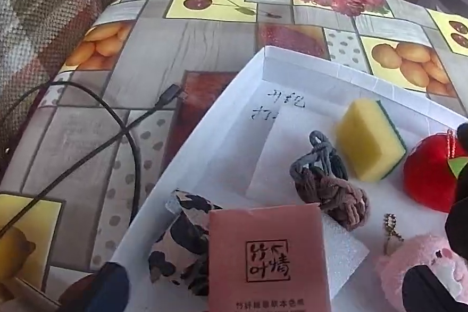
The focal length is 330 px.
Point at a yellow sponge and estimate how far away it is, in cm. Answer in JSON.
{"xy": [369, 141], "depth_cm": 24.1}
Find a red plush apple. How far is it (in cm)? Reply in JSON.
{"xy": [431, 168], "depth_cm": 23.0}
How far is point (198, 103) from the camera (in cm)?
30.6
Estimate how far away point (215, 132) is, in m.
0.259
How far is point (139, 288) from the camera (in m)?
0.197
